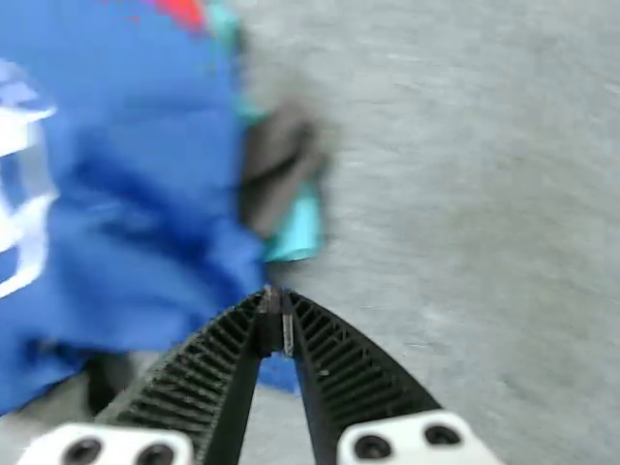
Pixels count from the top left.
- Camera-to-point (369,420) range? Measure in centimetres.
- Estimated at 8.2 centimetres.
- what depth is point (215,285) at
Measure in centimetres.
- It's about 26.3 centimetres away.
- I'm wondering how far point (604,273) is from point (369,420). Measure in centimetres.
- Approximately 24.7 centimetres.
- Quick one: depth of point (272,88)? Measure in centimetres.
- Approximately 28.3 centimetres.
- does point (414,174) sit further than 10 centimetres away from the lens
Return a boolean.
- True
